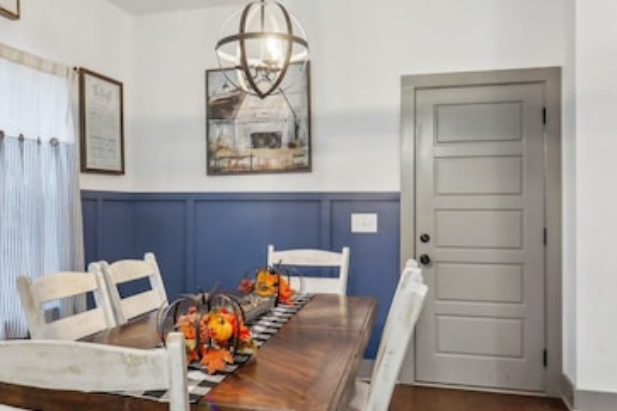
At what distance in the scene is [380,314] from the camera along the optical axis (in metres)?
3.77

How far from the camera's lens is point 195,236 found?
4.04m

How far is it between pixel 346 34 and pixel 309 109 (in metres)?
0.57

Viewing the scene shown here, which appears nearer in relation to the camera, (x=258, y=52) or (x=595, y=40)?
(x=258, y=52)

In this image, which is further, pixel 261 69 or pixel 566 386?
pixel 566 386

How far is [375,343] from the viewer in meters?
3.78

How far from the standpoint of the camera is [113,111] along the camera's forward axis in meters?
3.87

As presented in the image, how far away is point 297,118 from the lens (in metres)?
3.90

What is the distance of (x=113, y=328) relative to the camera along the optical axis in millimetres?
1957

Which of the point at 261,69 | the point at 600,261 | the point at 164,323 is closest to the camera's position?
the point at 164,323

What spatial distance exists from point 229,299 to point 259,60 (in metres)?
0.98

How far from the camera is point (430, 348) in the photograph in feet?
12.4

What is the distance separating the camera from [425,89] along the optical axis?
3798 mm

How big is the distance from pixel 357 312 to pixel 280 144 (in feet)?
6.18

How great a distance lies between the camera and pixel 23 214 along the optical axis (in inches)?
113

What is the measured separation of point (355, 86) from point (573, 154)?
55.5 inches

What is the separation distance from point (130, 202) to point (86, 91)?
36.0 inches

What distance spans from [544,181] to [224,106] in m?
2.20

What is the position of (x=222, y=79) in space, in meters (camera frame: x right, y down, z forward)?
(-0.63, -0.91, 4.00)

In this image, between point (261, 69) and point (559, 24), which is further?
point (559, 24)

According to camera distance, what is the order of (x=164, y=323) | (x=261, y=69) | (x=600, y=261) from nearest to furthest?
(x=164, y=323) → (x=261, y=69) → (x=600, y=261)

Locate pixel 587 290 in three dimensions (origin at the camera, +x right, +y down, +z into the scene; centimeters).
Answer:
(160, 50, 336)

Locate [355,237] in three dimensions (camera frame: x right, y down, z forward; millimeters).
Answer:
(310, 227, 3850)
